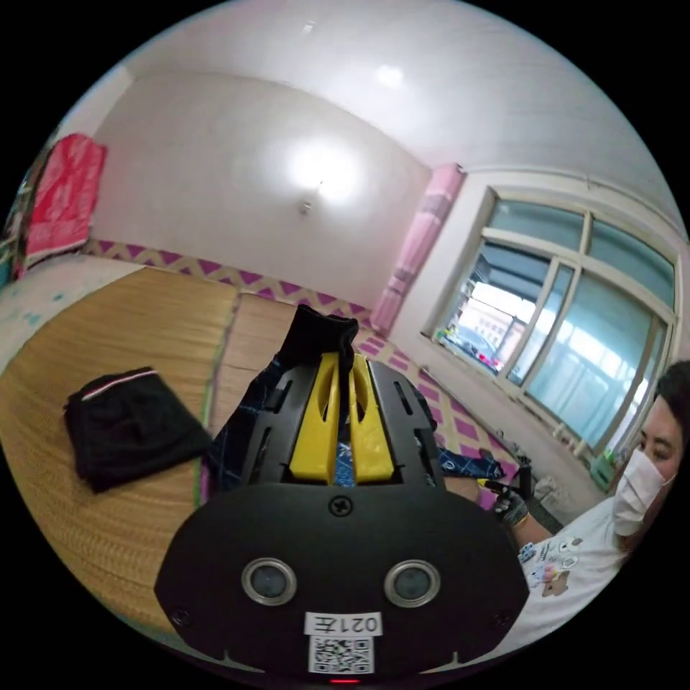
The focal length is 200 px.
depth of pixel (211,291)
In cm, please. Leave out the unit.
134.9
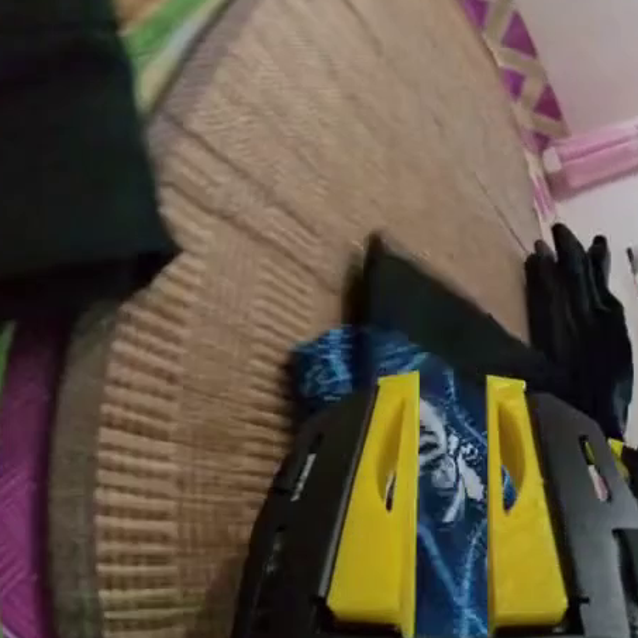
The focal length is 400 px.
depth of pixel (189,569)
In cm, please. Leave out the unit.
16.7
